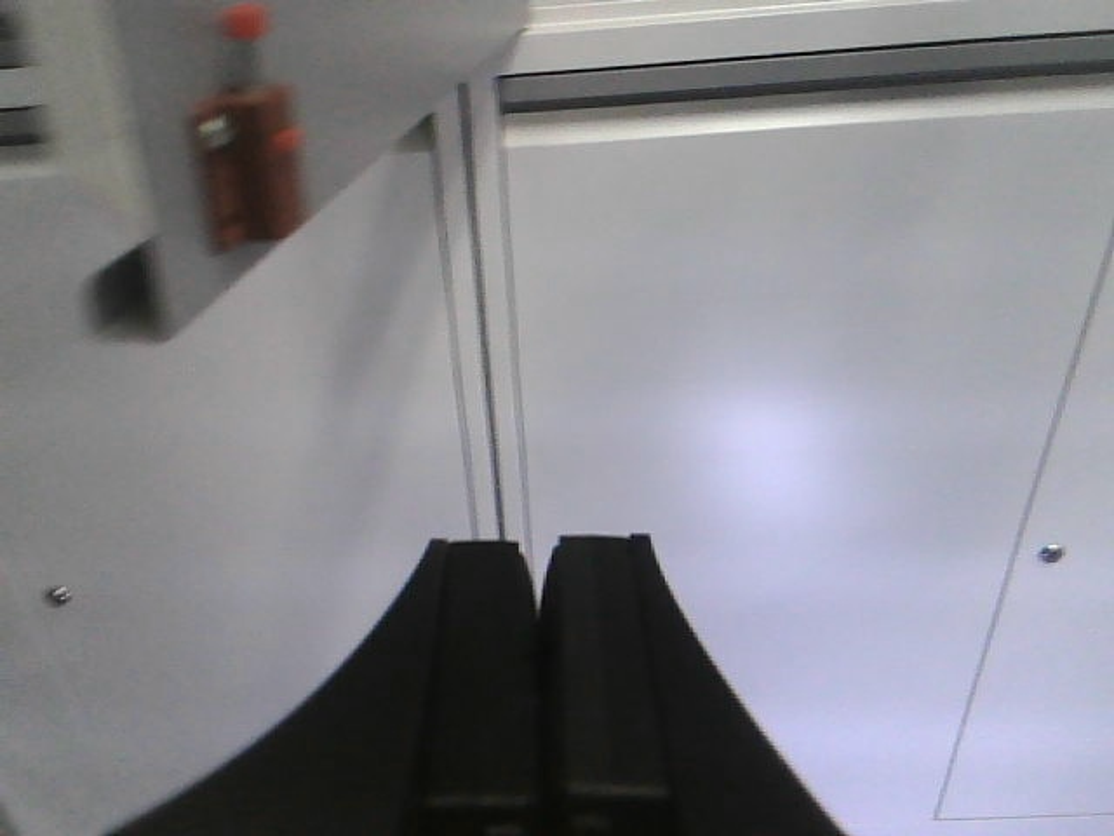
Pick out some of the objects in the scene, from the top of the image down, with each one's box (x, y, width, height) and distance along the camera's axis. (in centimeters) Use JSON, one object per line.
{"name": "white cabinet", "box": [494, 82, 620, 754], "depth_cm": 61.9}
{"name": "white cabinet", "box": [0, 136, 475, 700], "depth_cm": 72.5}
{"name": "white cabinet", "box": [943, 277, 171, 552], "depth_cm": 81.2}

